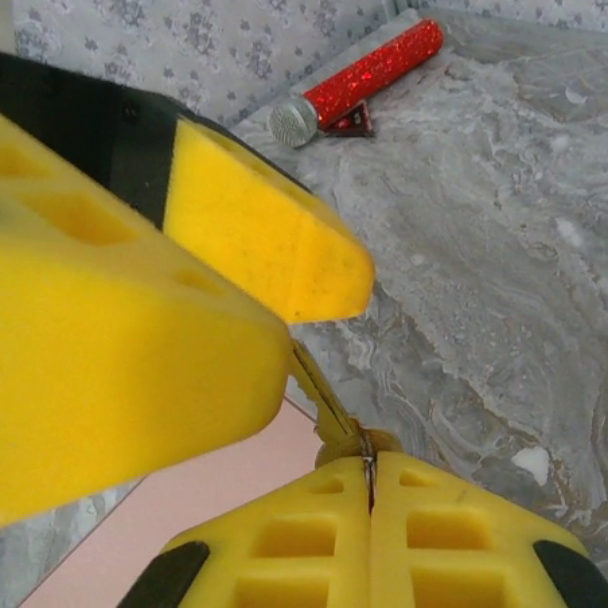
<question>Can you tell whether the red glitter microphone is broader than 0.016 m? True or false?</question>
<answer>True.</answer>
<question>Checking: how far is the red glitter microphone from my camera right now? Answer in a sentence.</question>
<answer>Looking through the camera, the red glitter microphone is about 0.535 m away.</answer>
